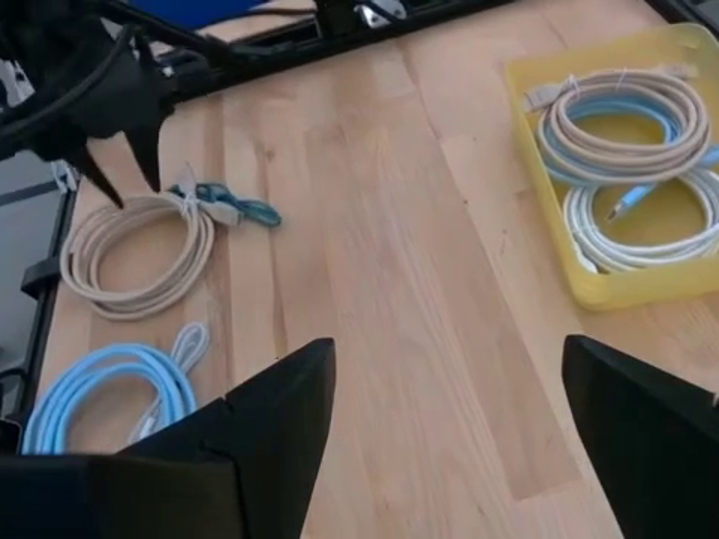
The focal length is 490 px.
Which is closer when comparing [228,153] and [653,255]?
[653,255]

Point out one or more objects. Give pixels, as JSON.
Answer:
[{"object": "teal cord", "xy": [258, 211]}]

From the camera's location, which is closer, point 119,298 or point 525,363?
point 525,363

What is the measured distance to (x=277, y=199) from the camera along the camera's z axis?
0.530m

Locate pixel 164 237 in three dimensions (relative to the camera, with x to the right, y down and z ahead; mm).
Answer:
(-209, -35, 540)

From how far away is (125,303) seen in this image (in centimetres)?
49.1

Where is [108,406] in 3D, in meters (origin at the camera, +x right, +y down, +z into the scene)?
(-0.217, 0.119, 0.438)

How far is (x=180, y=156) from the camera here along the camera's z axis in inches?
24.09

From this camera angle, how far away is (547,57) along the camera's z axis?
0.484 m

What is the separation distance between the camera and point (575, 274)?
14.34 inches

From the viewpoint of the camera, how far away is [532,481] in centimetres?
32.4

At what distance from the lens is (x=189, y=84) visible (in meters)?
0.666

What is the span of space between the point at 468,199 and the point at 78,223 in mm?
445

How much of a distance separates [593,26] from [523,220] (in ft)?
1.036

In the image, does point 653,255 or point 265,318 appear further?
point 265,318

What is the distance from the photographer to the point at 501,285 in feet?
1.343

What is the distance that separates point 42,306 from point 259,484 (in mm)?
555

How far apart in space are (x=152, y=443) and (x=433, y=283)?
0.375m
